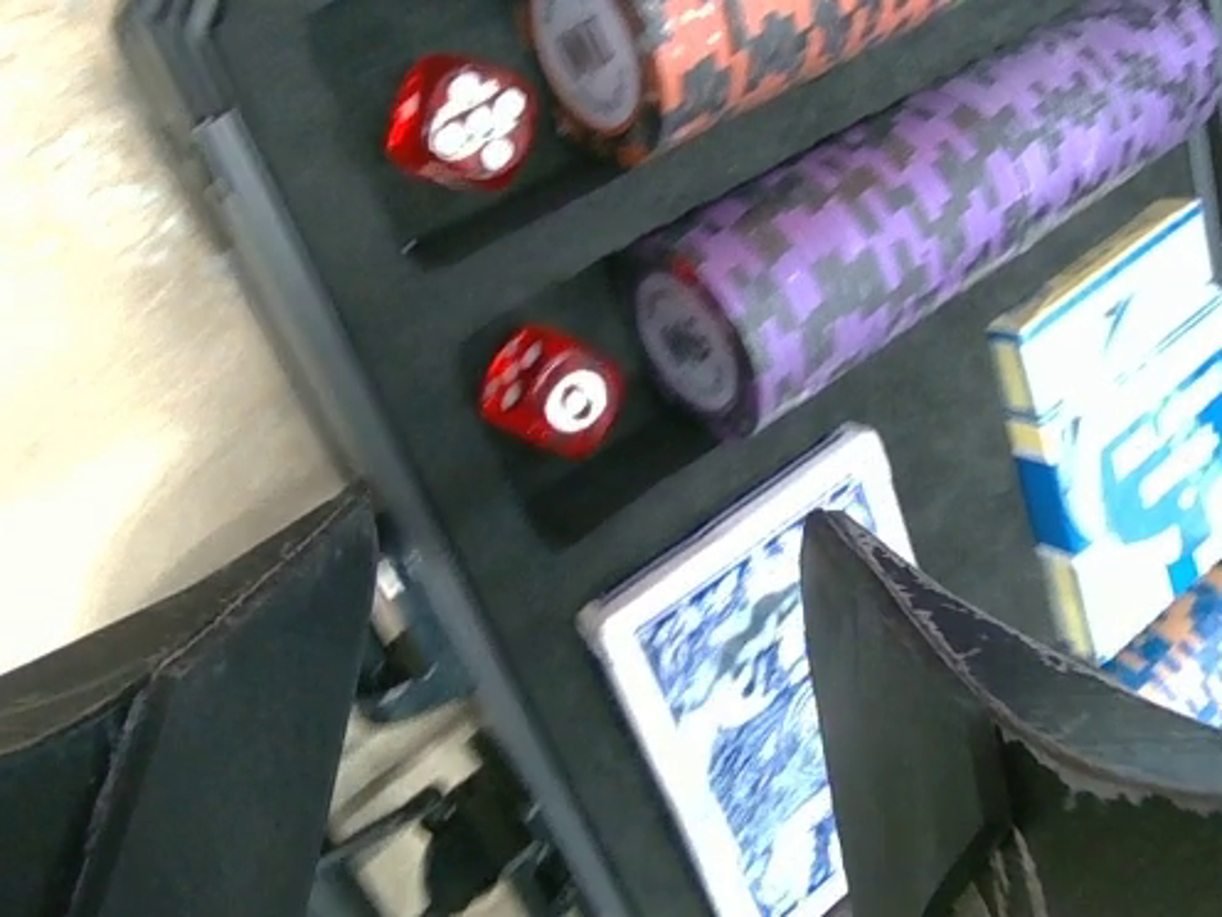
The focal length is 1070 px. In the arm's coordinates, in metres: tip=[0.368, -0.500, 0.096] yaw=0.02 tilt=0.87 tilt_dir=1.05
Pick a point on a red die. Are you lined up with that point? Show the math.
Red die: at (550, 393)
Where the gripper would land, going straight down: (510, 486)
Offset right in the picture ~ 0.009 m
Offset up in the picture ~ 0.013 m
Picture right, in the arm's axes = (cos(yaw), sin(yaw)) = (cos(0.02), sin(0.02)) = (1.000, 0.020)
Picture up, in the arm's axes = (-sin(yaw), cos(yaw)) = (-0.020, 1.000)
Move = offset right * picture right + offset up * picture up = 0.009 * (1.000, 0.020) + 0.013 * (-0.020, 1.000) = (0.009, 0.013) m
New position = tip + move = (0.368, -0.500) + (0.009, 0.013) = (0.377, -0.487) m
Length of the move = sqrt(0.009**2 + 0.013**2) = 0.016 m
Lined up (within 0.02 m)? 0.016 < 0.02, so yes
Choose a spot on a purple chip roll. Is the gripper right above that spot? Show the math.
Purple chip roll: at (797, 272)
Where the gripper would land, going straight down: (510, 486)
Offset right in the picture ~ 0.043 m
Offset up in the picture ~ 0.033 m
Picture right, in the arm's axes = (cos(yaw), sin(yaw)) = (cos(0.02), sin(0.02)) = (1.000, 0.020)
Picture up, in the arm's axes = (-sin(yaw), cos(yaw)) = (-0.020, 1.000)
Move = offset right * picture right + offset up * picture up = 0.043 * (1.000, 0.020) + 0.033 * (-0.020, 1.000) = (0.042, 0.034) m
New position = tip + move = (0.368, -0.500) + (0.042, 0.034) = (0.410, -0.466) m
Length of the move = sqrt(0.042**2 + 0.034**2) = 0.054 m
Lined up (within 0.02 m)? 0.054 >= 0.02, so no
